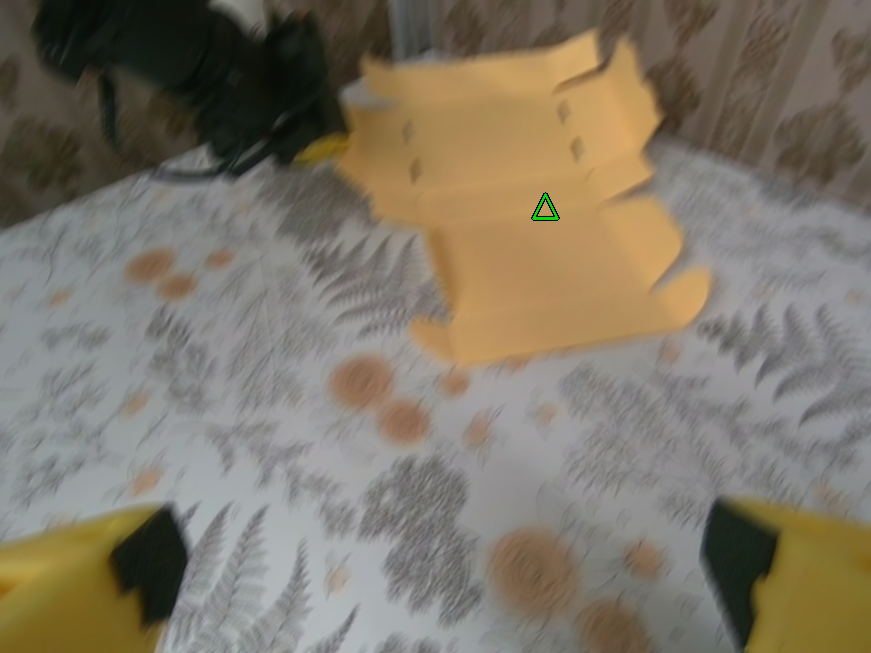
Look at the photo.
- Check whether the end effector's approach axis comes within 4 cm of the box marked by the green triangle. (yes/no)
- no
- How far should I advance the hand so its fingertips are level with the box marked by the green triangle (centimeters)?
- 36.6 cm
